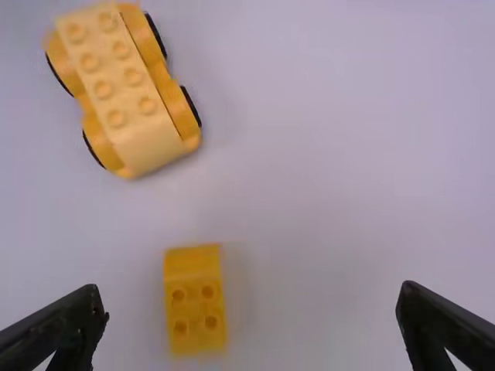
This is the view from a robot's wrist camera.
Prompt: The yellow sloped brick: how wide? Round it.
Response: 3 cm.

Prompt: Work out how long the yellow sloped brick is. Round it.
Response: 6 cm.

